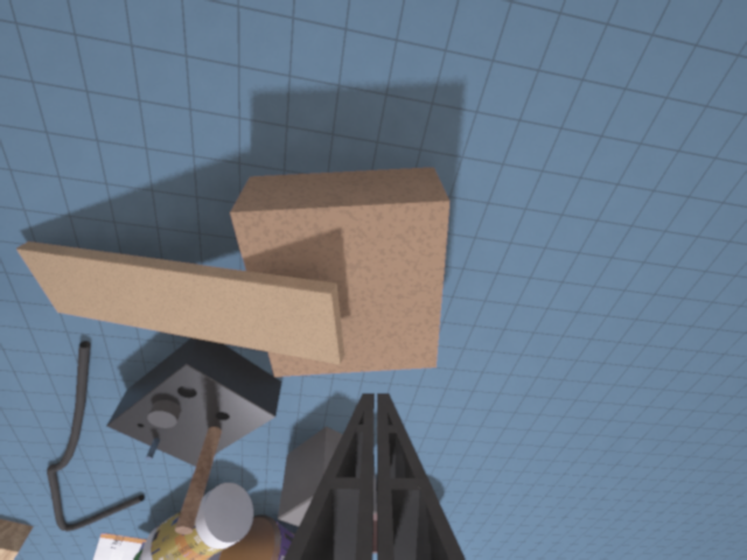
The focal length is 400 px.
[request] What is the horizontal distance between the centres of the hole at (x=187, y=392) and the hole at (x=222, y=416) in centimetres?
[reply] 3 centimeters
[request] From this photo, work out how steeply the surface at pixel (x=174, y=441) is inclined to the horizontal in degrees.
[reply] 0°
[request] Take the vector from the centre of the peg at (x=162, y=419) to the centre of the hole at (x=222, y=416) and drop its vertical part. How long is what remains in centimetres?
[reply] 4 centimeters
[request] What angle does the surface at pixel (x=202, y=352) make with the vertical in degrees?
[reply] 0°
